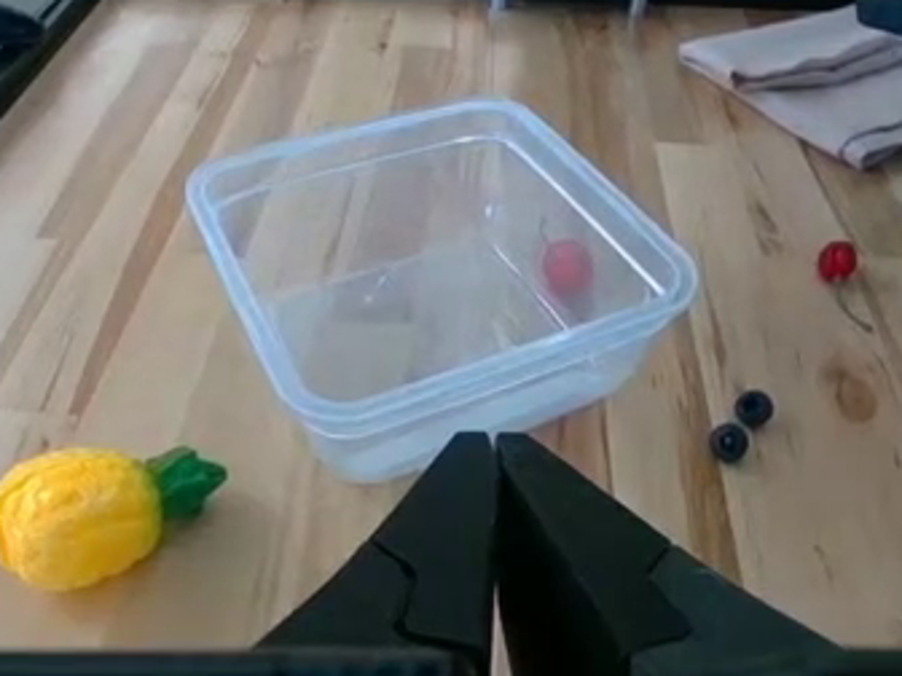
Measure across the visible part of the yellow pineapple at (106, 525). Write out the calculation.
Real size ≈ 4.5 cm
Opposite edges: (106, 449), (106, 580)
Size in the image = 580 − 449 = 131 px
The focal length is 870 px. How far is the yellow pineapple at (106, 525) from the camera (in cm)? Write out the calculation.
Depth = focal length × real size ÷ size in the image = 870 × 4.5 ÷ 131 = 29.9 cm
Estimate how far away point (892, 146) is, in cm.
50.4
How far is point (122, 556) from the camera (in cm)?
30.0
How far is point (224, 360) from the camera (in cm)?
39.2
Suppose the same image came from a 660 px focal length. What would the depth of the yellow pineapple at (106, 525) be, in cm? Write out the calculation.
Depth = focal length × real size ÷ size in the image = 660 × 4.5 ÷ 131 = 22.7 cm
